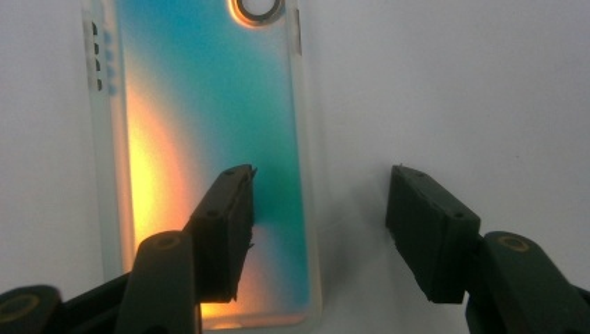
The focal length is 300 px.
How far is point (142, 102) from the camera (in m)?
0.116
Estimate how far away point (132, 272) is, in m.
0.056
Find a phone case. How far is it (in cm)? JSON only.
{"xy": [195, 80], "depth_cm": 11.5}
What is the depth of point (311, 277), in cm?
11.4
